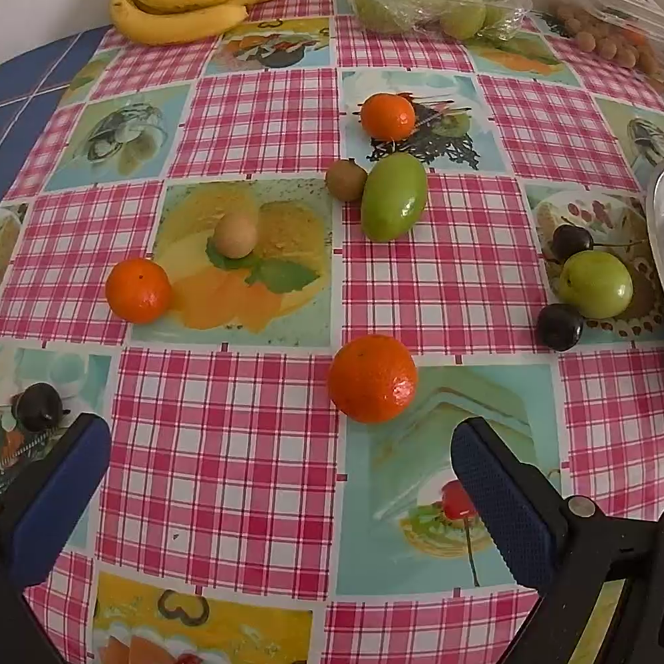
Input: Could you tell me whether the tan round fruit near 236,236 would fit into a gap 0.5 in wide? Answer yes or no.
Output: No.
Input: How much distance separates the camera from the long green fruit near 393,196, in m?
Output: That's 0.208 m.
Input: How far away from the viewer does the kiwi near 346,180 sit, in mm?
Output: Looks like 231 mm.
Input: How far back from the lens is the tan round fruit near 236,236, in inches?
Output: Approximately 8.9 in.
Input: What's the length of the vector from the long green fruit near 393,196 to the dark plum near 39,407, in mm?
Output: Estimated: 227 mm.
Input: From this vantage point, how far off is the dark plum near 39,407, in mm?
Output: The camera is 196 mm from the dark plum near 39,407.
